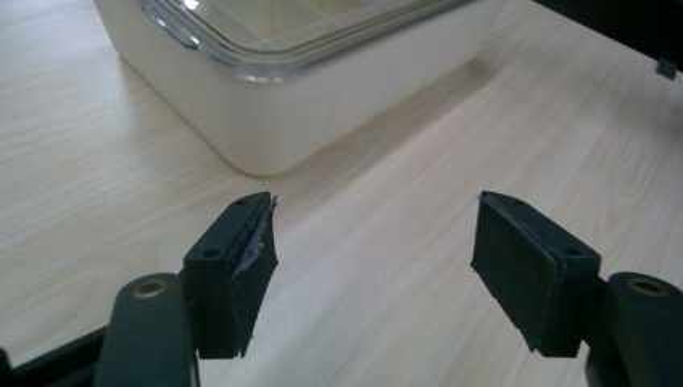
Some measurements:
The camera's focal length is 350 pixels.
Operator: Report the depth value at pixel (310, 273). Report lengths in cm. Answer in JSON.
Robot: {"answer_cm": 18.6}
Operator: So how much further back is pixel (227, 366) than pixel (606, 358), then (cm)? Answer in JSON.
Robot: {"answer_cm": 9.2}
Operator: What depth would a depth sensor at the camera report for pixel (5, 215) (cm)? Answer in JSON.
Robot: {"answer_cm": 17.6}
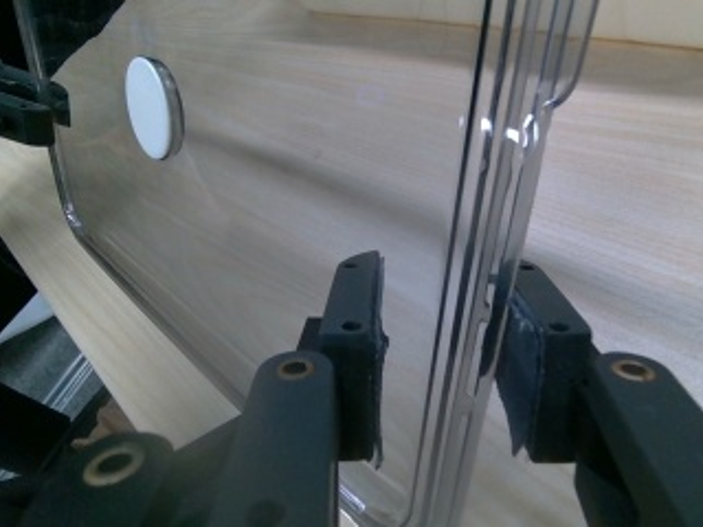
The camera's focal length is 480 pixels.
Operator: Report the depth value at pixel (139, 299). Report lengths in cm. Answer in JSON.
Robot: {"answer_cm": 25.9}
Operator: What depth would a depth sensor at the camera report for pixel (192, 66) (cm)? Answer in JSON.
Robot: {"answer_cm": 37.0}
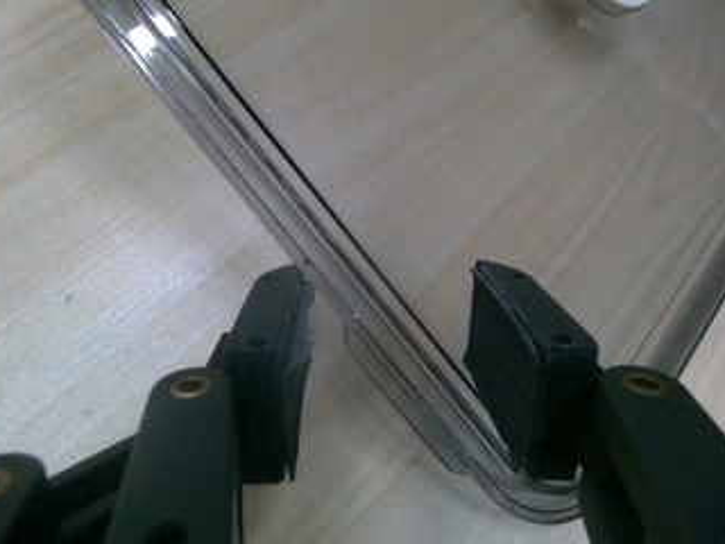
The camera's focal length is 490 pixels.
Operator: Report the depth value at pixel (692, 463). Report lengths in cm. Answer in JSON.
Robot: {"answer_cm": 5.5}
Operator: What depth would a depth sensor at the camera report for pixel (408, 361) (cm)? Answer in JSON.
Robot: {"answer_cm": 10.7}
